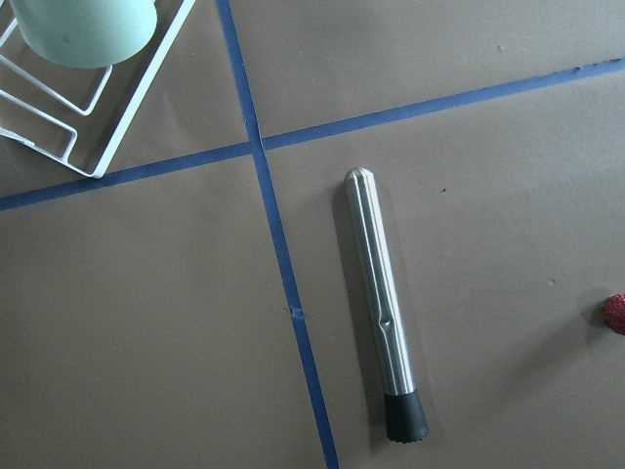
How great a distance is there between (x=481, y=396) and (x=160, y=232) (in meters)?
0.286

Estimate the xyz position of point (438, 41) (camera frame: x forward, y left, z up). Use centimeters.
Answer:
(36.0, -10.0, 15.5)

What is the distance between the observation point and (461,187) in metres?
0.362

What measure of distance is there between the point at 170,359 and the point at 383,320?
0.548ft

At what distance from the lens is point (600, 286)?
0.367 m

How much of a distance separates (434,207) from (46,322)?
0.314 meters

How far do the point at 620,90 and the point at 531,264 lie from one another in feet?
0.522

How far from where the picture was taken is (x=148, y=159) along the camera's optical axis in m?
0.351

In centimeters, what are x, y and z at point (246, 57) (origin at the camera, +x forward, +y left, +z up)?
(35.3, 5.2, 14.0)

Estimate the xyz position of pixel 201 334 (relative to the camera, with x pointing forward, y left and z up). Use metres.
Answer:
(0.354, 0.087, -0.076)

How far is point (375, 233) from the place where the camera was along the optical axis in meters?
0.342

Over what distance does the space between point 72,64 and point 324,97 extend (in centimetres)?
17.7

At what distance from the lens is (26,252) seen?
1.139 ft

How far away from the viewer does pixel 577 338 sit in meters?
0.367

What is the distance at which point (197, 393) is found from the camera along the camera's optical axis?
35.4 cm

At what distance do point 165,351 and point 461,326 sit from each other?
234 mm

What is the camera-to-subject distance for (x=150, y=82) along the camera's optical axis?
0.350 m

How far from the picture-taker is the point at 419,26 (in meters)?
0.359
